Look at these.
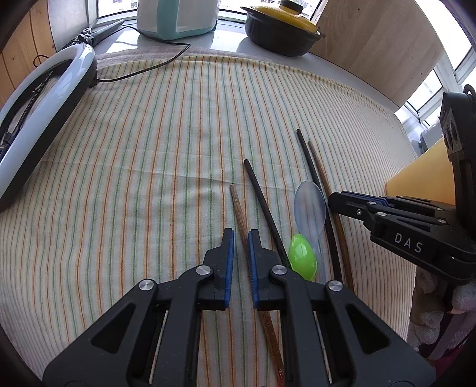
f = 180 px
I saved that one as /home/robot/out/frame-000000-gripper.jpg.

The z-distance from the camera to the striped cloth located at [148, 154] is 13 cm.
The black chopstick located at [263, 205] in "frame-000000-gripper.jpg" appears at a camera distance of 14 cm.
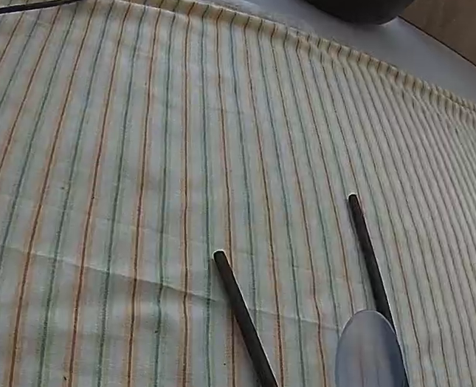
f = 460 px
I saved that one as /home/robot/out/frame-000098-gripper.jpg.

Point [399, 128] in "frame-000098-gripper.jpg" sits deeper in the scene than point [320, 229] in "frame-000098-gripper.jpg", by 9 cm.
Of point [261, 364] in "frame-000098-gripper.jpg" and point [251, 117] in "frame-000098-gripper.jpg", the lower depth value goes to point [261, 364] in "frame-000098-gripper.jpg".
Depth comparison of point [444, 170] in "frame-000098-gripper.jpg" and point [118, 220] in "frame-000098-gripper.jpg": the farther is point [444, 170] in "frame-000098-gripper.jpg".
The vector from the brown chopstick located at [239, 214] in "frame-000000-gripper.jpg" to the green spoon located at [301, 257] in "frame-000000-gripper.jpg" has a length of 6 cm.
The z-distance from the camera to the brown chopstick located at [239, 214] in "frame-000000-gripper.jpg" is 13 cm.
